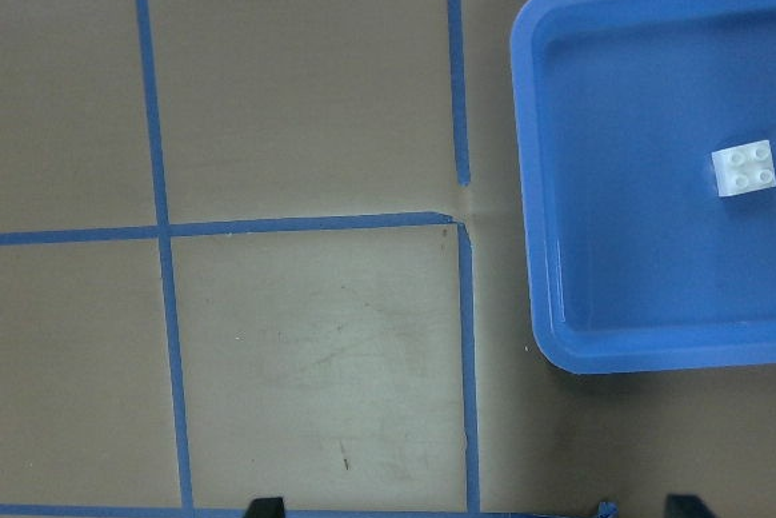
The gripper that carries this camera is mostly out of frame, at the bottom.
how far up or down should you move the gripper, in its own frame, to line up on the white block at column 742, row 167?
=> Up: 10 cm
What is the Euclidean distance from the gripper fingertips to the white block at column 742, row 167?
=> Roughly 36 cm
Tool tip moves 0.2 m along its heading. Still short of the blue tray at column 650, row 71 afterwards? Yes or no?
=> Yes
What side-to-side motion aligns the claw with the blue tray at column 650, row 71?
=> Right: 14 cm
